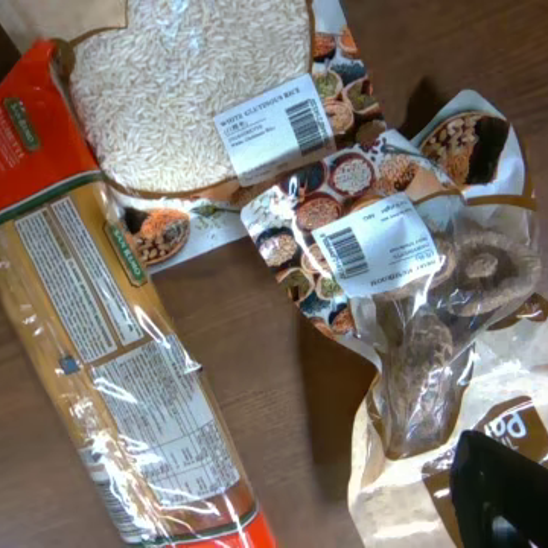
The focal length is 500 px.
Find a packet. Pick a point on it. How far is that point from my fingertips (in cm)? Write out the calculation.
Where the fingertips would meet: at (209, 453), depth: about 9.5 cm
Packet: at (117, 372), depth: about 23.6 cm
Ahead = object depth - fingertip depth = 23.6 - 9.5 = 14.1 cm
Right of the fingertips: about -4.4 cm
Down from the fingertips: about 1.3 cm
Straight-line distance = sqrt(ahead^2 + right^2 + down^2) = sqrt(14.1^2 + (-4.4)^2 + 1.3^2) = 14.8 cm
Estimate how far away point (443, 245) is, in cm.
22.4
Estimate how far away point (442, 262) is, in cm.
22.1
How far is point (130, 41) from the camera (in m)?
0.234
